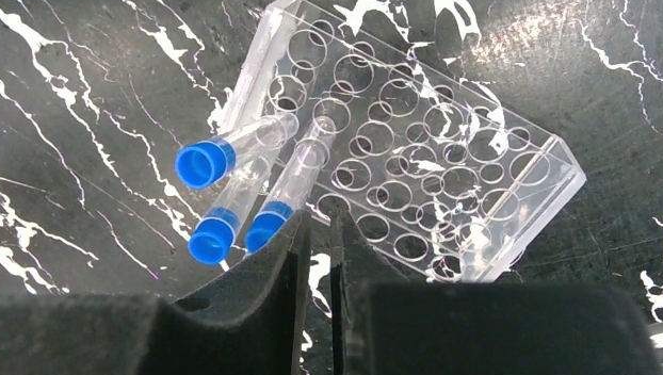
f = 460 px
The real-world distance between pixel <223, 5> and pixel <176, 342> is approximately 18 cm.
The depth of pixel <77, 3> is 21 cm.
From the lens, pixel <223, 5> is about 19 cm away.
